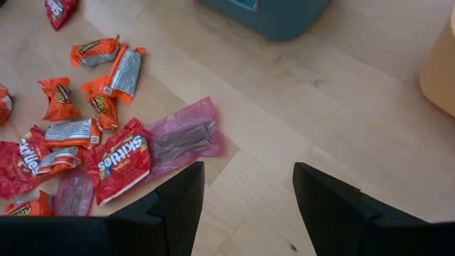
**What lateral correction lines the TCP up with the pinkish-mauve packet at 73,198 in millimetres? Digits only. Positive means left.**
187

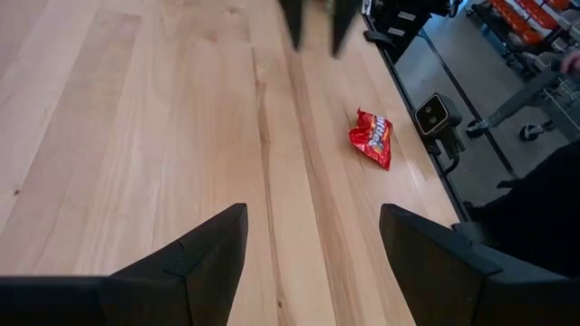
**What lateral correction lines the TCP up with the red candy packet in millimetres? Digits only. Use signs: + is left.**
-82

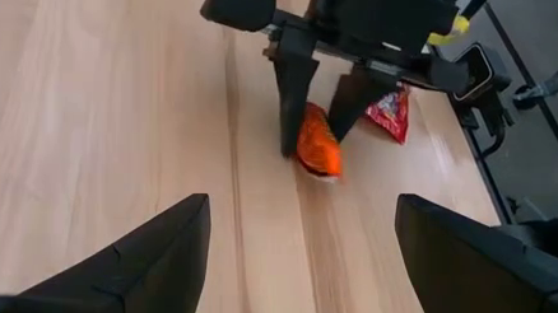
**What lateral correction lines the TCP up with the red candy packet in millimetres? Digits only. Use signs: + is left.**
-89

